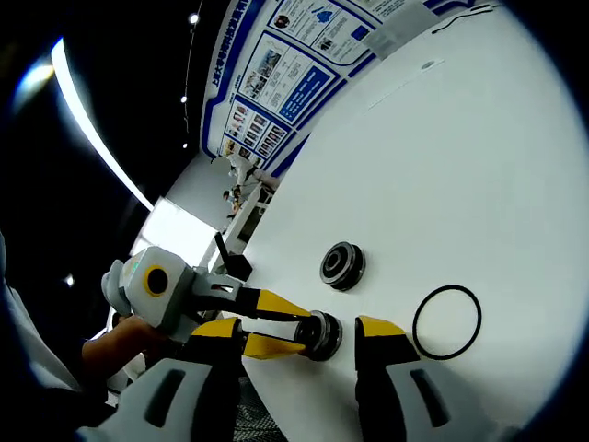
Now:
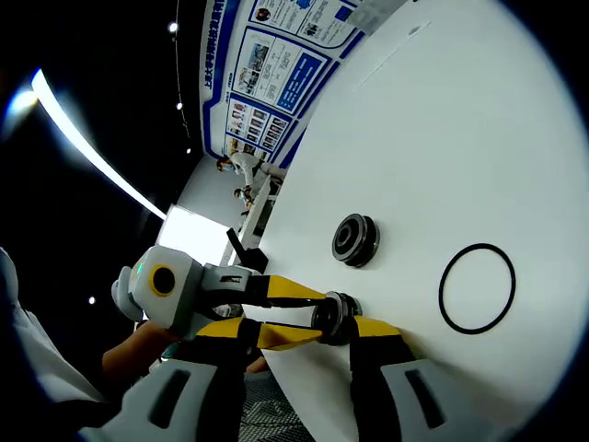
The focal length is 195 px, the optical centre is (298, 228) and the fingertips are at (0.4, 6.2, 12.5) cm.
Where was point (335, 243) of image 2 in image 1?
[323, 267]
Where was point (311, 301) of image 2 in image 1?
[297, 317]
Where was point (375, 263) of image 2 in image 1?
[359, 289]
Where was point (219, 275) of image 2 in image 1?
[210, 282]
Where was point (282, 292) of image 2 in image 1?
[271, 306]
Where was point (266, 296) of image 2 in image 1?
[255, 308]
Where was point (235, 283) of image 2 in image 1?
[225, 292]
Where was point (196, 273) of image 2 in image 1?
[187, 278]
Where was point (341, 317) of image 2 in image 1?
[324, 335]
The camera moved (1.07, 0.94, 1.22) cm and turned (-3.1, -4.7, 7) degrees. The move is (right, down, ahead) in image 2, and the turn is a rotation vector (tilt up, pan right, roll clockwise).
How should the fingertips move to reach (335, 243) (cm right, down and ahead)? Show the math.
Match in image 1: (323, 267)
Lens distortion: small
Without the rotation = (323, 267) rotated by (3.1, 4.7, -7) degrees = (343, 252)
Parallax in y = 252 - 243 = 9 px, too small to triangulate
Depth by eye: about 16.6 cm
Right of the camera = (x - centre x) * depth / focal length = (335 - 298) * 16.6 / 195 = 3.1 cm
Down from the camera = (y - centre y) * depth / focal length = (243 - 228) * 16.6 / 195 = 1.3 cm
From the fingertips = (right, down, depth) - fingertips = (3.1, 1.3, 16.6) - (0.4, 6.2, 12.5) = (2.7, -4.9, 4.1) cm
Between the fingers? no
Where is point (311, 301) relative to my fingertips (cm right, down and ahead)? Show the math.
Match in image 1: (297, 317)
Lens distortion: small
Without the rotation = (297, 317) rotated by (3.1, 4.7, -7) degrees = (323, 303)
Parallax in x = 323 - 311 = 12 px
Pixels from centre = 323 - 298 = 25 px
Depth = (focal length * move right - pixels from centre * move ahead) / parallax = (195 * 1.07 - 25 * 1.22) / 12 = (208.65 - 30.5) / 12 = 178.15 / 12 = 14.8 cm
Right of the camera: about 1.0 cm
Down from the camera: about 5.8 cm
From the fingertips = (right, down, depth) - fingertips = (1.0, 5.8, 14.8) - (0.4, 6.2, 12.5) = (0.6, -0.4, 2.3) cm
Between the fingers? no
